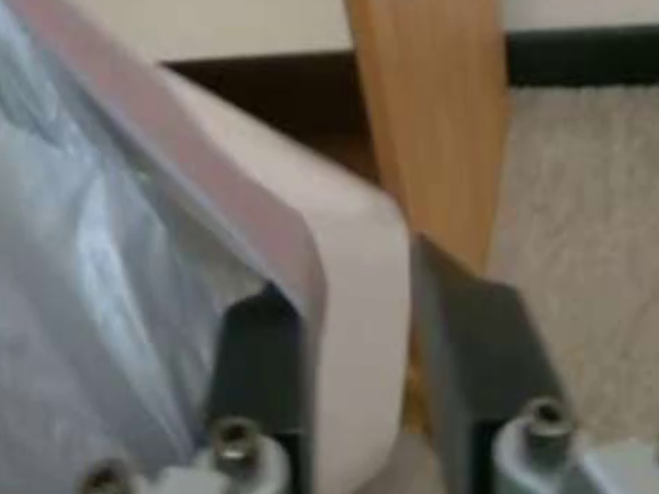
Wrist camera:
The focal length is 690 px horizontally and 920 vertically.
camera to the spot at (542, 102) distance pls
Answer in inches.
Maybe 30in.
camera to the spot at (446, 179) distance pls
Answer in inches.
Maybe 20in.
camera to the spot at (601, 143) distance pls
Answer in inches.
Maybe 28in.
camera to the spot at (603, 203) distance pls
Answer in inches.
Maybe 26in.
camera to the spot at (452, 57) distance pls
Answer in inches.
Maybe 20in.
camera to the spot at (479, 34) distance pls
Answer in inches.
Maybe 24in.
